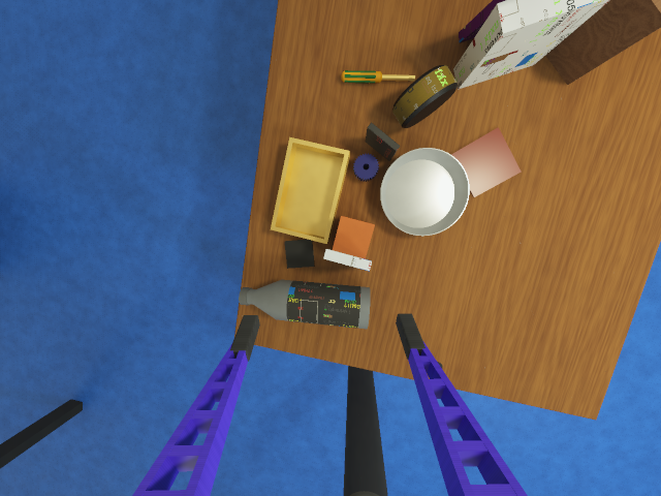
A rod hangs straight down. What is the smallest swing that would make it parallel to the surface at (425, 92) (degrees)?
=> 73°.
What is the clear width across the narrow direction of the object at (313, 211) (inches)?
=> 3 inches.
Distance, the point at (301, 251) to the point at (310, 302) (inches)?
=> 4 inches.
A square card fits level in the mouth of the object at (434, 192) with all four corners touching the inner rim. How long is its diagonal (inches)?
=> 5 inches.
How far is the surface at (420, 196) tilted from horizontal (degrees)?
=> 0°.
